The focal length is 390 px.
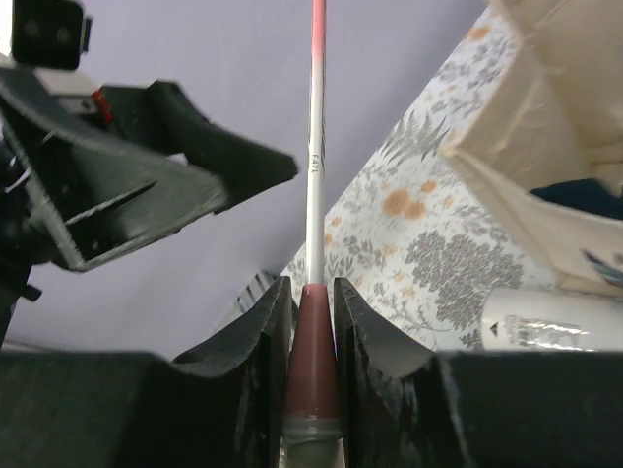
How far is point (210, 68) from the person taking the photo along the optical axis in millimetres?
550

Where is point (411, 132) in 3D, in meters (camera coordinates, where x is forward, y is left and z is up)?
(0.612, -0.160, 0.161)

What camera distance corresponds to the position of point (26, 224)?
24.6cm

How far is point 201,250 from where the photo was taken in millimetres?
683

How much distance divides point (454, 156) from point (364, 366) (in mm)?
161

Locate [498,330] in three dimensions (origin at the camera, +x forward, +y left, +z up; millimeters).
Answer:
(327, -161, -83)

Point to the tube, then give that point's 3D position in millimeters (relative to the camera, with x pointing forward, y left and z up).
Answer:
[547, 321], at (301, -188, -70)

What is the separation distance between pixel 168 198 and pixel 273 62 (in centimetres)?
46.8

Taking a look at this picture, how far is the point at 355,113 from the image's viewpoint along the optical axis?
26.31 inches

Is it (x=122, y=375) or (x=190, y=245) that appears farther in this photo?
(x=190, y=245)

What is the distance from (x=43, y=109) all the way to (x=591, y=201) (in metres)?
0.245

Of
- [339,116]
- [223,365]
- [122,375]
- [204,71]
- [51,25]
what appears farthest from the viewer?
[339,116]

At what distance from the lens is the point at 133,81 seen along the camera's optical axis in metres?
0.520

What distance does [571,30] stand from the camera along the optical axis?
0.251 m

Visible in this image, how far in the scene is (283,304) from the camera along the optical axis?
13.1cm

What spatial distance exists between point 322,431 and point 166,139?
0.228 meters

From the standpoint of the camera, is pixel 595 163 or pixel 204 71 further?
pixel 204 71

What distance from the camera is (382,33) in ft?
2.033
